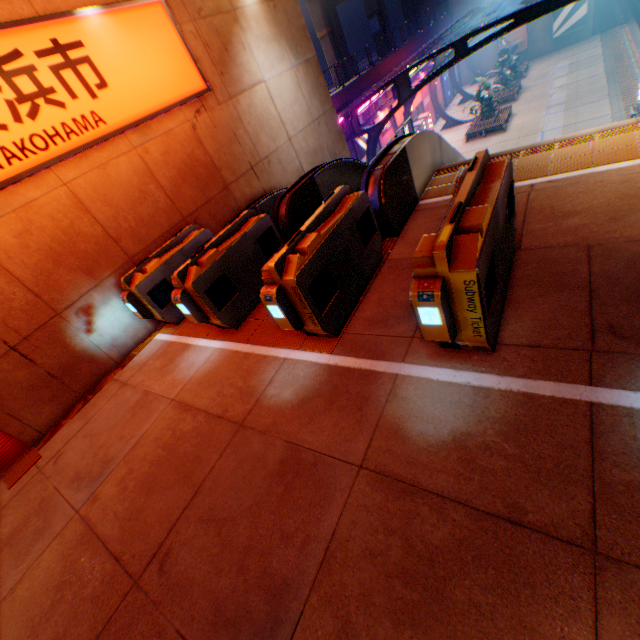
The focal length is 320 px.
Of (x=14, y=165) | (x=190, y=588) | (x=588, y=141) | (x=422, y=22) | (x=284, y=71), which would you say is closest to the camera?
(x=190, y=588)

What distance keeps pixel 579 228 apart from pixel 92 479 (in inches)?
257

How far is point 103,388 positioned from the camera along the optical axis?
559 centimetres

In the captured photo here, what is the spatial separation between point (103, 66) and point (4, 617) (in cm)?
759

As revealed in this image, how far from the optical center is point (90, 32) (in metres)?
5.32

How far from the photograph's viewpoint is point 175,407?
432 cm

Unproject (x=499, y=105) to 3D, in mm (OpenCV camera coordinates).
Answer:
(15610, -18654, 27828)

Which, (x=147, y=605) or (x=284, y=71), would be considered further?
(x=284, y=71)

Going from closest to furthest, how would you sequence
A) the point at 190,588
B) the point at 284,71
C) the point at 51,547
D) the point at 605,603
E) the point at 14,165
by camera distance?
the point at 605,603 → the point at 190,588 → the point at 51,547 → the point at 14,165 → the point at 284,71

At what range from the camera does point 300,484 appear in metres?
2.77

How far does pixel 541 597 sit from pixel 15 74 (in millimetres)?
8065

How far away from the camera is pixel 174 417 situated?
4.17 m

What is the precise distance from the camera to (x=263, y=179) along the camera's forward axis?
8.69 meters

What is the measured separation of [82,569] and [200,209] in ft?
21.1

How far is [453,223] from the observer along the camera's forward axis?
8.17 ft

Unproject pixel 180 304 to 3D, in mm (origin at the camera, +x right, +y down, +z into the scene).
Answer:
(-2059, -229, 4723)

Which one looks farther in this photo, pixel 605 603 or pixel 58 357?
pixel 58 357

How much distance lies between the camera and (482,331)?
8.72ft

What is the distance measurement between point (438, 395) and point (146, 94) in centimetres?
730

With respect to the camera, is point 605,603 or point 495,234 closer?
point 605,603

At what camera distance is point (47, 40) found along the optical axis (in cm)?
489

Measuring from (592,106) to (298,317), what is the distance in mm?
27495

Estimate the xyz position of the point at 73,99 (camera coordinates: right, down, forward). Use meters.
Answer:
(-3.98, -3.56, 5.17)
